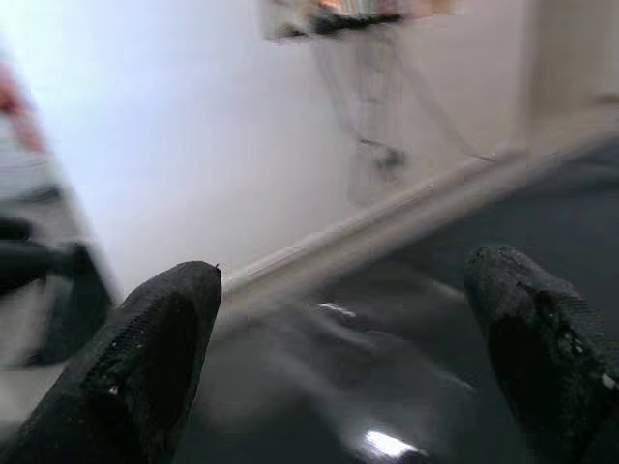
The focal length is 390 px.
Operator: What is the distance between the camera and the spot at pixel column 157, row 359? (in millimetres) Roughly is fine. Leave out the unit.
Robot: 70
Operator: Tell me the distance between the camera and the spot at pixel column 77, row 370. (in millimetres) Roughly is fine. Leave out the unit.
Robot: 62
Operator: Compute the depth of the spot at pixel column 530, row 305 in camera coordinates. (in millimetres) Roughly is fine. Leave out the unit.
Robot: 74
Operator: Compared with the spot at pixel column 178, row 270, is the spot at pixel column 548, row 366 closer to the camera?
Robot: yes
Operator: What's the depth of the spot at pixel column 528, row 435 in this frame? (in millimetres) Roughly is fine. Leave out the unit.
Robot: 76
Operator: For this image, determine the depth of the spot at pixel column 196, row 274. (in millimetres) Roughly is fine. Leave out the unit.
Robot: 93
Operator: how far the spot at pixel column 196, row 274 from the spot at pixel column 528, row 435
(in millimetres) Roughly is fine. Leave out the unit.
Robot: 77
